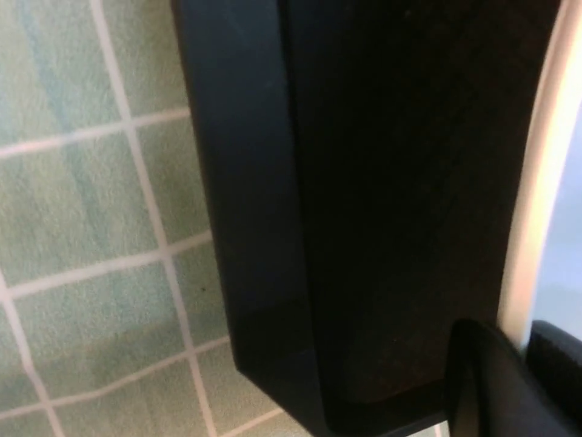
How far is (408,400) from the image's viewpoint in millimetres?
222

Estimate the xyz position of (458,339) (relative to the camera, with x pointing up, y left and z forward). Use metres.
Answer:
(-0.025, -0.034, 0.112)

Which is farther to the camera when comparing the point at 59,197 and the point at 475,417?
the point at 59,197

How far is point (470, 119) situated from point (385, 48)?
4.3cm

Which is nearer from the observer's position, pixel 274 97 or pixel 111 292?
pixel 274 97

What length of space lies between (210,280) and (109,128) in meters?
0.057

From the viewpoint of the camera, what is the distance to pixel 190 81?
12.9cm

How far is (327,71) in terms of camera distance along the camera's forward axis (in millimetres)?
166

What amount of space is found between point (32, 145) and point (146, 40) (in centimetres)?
4.2

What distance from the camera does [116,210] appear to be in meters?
0.161

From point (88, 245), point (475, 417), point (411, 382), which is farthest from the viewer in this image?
point (411, 382)

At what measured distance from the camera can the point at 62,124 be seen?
14.9 cm

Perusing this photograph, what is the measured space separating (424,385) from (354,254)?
73 mm

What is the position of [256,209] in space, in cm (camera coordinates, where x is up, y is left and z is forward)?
(0.2, 0.9, 14.5)

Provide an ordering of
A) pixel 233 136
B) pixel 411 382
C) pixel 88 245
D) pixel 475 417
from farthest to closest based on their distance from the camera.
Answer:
pixel 411 382 → pixel 88 245 → pixel 233 136 → pixel 475 417

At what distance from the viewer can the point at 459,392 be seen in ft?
0.351

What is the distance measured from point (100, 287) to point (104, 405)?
4.2cm

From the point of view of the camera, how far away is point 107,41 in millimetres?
146

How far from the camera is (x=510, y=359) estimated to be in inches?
3.82

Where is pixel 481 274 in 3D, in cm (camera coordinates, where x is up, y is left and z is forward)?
(-2.2, -7.5, 21.6)

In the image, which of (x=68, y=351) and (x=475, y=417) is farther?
(x=68, y=351)

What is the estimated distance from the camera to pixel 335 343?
0.202m

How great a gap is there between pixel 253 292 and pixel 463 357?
6.4 cm
